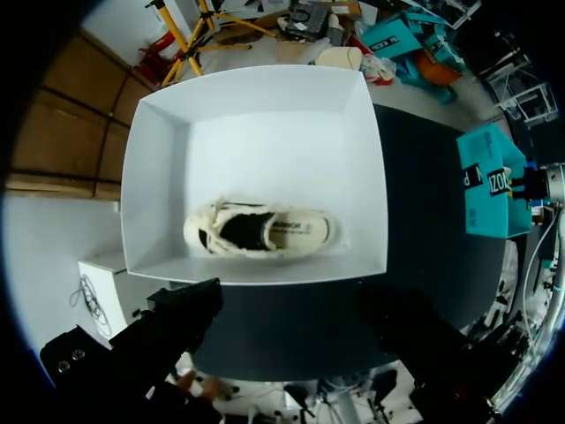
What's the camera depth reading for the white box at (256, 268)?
About 26.6 centimetres.
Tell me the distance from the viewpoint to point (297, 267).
About 26.9 centimetres.
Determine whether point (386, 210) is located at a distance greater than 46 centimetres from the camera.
No.
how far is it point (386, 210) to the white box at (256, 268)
About 19.6 centimetres.
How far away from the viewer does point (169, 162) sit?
About 32.4 centimetres.
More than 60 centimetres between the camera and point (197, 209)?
No.
